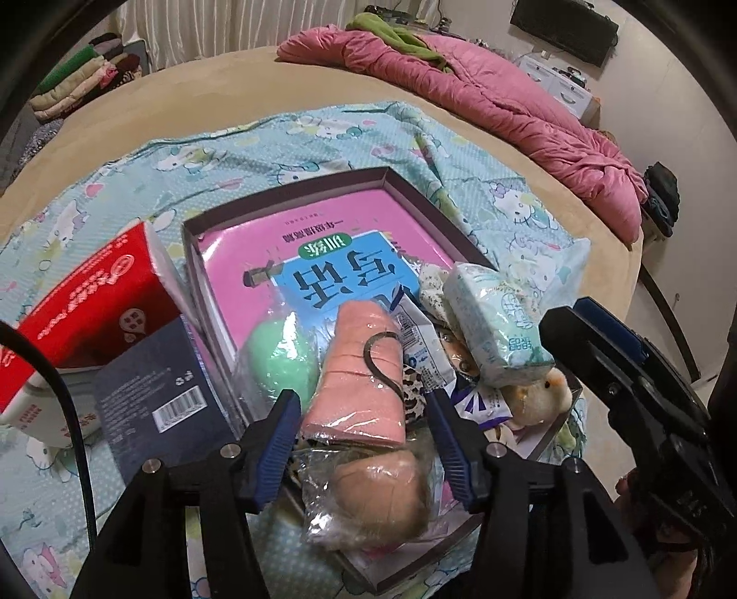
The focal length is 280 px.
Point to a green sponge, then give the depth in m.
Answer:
[281,355], 0.148 m

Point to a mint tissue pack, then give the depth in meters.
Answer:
(498, 322), 0.139 meters

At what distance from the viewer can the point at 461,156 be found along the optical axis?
38.5cm

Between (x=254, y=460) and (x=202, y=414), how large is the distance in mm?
54

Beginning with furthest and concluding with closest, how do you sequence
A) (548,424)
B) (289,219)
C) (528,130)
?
(528,130) → (289,219) → (548,424)

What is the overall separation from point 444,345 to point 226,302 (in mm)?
161

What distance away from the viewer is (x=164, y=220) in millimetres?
238

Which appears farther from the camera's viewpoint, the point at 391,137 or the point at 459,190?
the point at 391,137

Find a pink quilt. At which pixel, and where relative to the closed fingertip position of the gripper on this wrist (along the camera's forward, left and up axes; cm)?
(506, 106), offset (33.9, -34.1, 55.6)

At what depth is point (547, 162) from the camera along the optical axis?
47.6 cm

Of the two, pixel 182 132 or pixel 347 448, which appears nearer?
pixel 347 448

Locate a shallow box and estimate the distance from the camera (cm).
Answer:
(286, 194), 24.4 cm

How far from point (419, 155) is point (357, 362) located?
1.228ft

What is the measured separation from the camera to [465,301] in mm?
156

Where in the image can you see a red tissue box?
(92, 300)

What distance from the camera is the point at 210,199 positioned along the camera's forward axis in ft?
0.867

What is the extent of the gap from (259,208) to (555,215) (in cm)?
44.5

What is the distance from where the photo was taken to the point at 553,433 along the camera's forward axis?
0.171 meters

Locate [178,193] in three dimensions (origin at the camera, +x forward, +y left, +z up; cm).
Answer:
(26.2, 22.7, 15.7)

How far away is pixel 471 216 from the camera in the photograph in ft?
1.037

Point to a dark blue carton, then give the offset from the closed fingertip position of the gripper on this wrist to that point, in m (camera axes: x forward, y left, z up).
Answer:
(152, 382), offset (-0.022, 0.105, 0.005)

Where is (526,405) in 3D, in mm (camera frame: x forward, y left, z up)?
(174, -116, -60)

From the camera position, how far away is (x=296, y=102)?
1.413 feet
